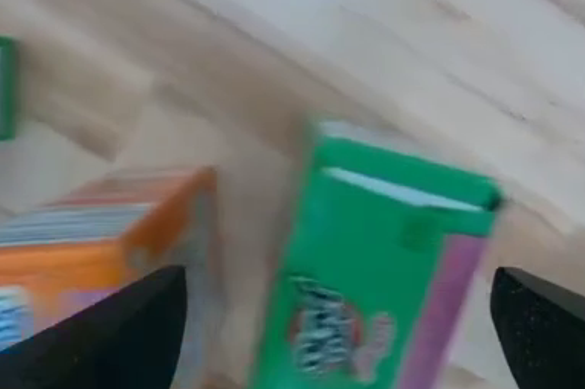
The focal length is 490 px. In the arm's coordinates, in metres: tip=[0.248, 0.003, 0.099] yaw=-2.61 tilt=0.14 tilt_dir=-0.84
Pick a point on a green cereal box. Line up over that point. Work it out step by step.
Green cereal box: at (374, 307)
Going straight down, the gripper lands at: (343, 287)
Gap right in the image: about 0.007 m
Gap up in the image: about -0.003 m
Image right, in the arm's axes = (cos(yaw), sin(yaw)) = (cos(-2.61), sin(-2.61)) = (-0.862, -0.507)
Image up, in the arm's axes = (-sin(yaw), cos(yaw)) = (0.507, -0.862)
Move = gap right * image right + gap up * image up = 0.007 * (-0.862, -0.507) + (-0.003) * (0.507, -0.862) = (-0.008, -0.001) m
Goal = tip + move = (0.248, 0.003) + (-0.008, -0.001) = (0.240, 0.002) m
Length of the move = sqrt((-0.008)^2 + (-0.001)^2) = 0.008 m
Lined up to begin with (within 0.02 m)? 0.008 < 0.02, so yes
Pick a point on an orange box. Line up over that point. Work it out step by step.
Orange box: at (71, 270)
Going straight down, the gripper lands at: (343, 287)
Gap right in the image: about -0.059 m
Gap up in the image: about 0.004 m
Image right, in the arm's axes = (cos(yaw), sin(yaw)) = (cos(-2.61), sin(-2.61)) = (-0.862, -0.507)
Image up, in the arm's axes = (-sin(yaw), cos(yaw)) = (0.507, -0.862)
Move = gap right * image right + gap up * image up = -0.059 * (-0.862, -0.507) + 0.004 * (0.507, -0.862) = (0.053, 0.026) m
Goal = tip + move = (0.248, 0.003) + (0.053, 0.026) = (0.301, 0.029) m
Length of the move = sqrt(0.053^2 + 0.026^2) = 0.059 m
Lined up to begin with (within 0.02 m)? 0.059 >= 0.02, so no
